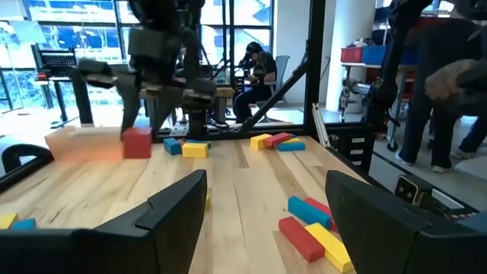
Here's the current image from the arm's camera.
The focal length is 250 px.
From the wrist camera's view, toward which side should the blue block at x=301, y=209 be moved to get in line with the gripper?
Answer:
left
Hey, if I want the gripper to keep clear of the blue block at x=301, y=209, should it head down or up in the picture?
Answer:
up
Horizontally in the image, which side of the red block at x=301, y=239 is the gripper on?
Answer:
left
Will moving the gripper forward by 32 cm undershoot the red block at x=301, y=239 at the fingertips? Reply YES or NO.
Answer:
NO
